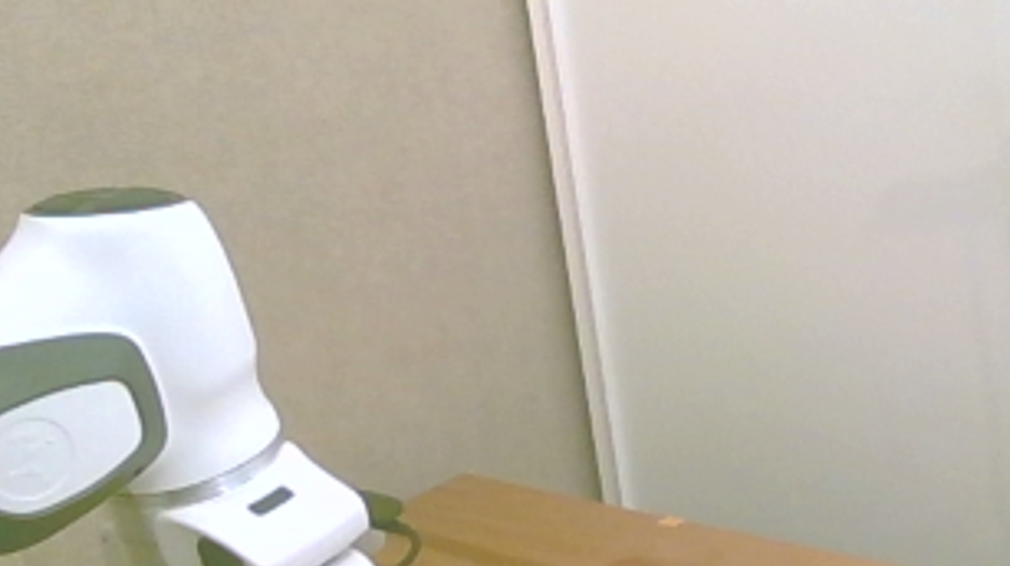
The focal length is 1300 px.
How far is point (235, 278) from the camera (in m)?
0.604
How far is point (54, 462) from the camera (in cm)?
52.4
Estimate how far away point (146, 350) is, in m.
0.556
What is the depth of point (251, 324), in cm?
61.4
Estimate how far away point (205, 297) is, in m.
0.583
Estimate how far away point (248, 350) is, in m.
0.607
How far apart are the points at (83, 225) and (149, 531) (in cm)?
14.7
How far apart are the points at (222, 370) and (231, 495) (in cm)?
5.9
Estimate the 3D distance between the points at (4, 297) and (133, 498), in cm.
11.3
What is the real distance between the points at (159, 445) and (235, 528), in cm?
5.6
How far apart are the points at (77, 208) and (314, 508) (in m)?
0.168
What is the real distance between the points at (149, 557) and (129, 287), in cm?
13.6
